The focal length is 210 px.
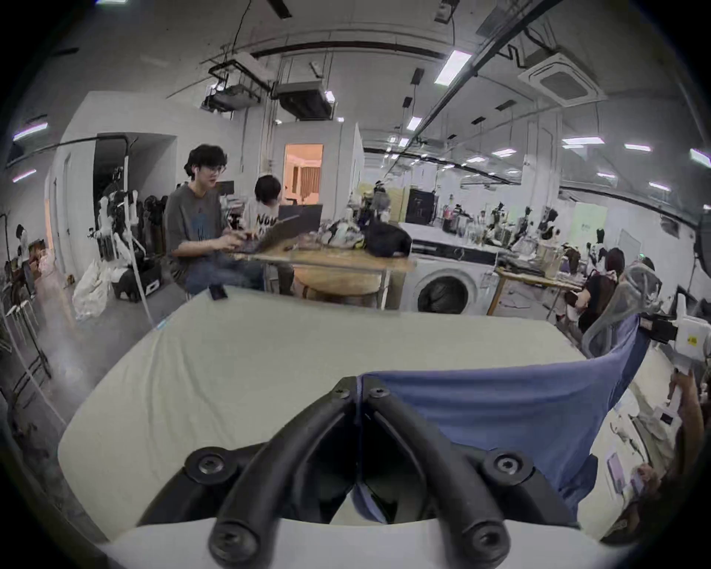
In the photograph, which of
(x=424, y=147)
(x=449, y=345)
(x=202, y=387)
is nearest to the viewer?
(x=202, y=387)

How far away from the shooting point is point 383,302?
1.32m

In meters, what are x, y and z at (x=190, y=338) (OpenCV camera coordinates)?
(-0.583, 0.189, 0.580)

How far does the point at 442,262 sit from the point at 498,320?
0.46 m

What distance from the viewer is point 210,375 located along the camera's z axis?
1.558 feet

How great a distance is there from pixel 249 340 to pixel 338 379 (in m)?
0.33

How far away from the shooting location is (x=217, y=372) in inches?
19.35

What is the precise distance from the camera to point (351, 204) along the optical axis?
5876 millimetres

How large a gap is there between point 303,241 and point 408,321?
2.406 ft

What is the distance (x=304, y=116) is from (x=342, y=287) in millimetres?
5473

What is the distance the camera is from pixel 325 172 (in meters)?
5.29

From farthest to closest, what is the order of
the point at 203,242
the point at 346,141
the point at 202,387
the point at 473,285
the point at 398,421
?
the point at 346,141 → the point at 473,285 → the point at 203,242 → the point at 202,387 → the point at 398,421

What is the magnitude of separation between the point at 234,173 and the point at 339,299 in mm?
5336

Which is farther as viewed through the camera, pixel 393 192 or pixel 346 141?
pixel 393 192

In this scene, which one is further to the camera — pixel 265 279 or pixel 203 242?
pixel 265 279

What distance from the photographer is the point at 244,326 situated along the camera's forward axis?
71.1 cm

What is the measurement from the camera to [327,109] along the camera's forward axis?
166.36 inches

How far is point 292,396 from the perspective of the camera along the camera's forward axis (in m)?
0.48

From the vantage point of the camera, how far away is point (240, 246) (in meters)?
0.99

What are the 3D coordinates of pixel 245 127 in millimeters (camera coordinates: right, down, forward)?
(-2911, -4184, 4058)

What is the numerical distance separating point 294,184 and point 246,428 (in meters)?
6.30

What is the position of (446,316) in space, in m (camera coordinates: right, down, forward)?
(0.440, 0.154, 0.952)
